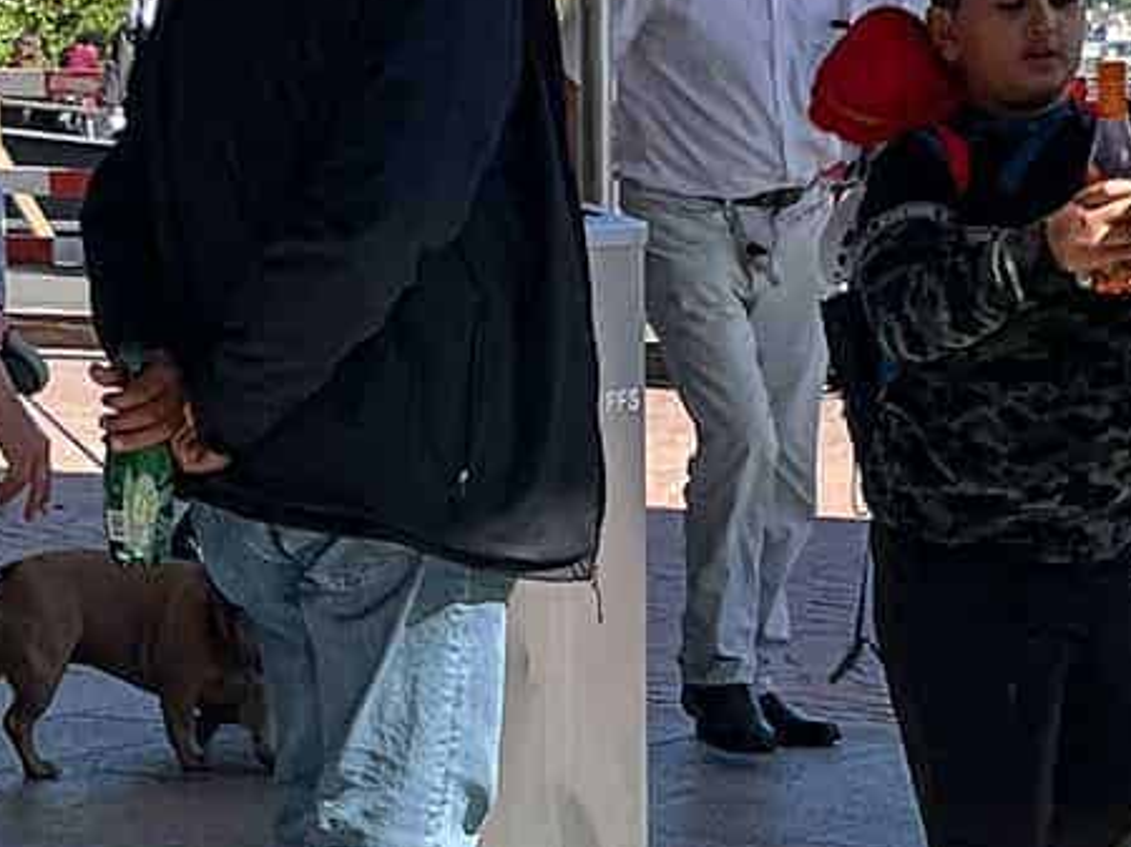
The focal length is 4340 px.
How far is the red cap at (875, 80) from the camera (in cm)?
535.5
